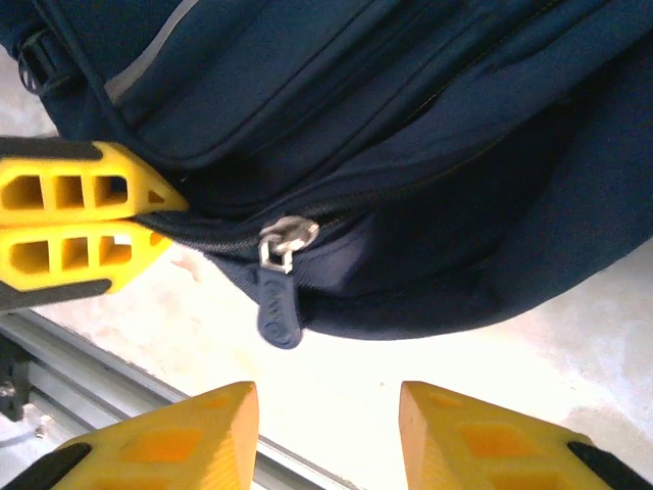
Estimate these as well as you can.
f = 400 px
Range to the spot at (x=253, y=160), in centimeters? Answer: About 14.5 cm from the camera.
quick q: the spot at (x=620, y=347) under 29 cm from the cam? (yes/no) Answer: yes
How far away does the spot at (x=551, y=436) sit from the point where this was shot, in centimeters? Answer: Roughly 6.5 cm.
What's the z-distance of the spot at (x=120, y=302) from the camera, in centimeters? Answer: I'd say 27.5 cm.
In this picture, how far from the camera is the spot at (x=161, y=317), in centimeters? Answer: I'd estimate 25.8 cm.
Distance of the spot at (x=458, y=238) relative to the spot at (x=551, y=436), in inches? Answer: Close to 3.2 in.
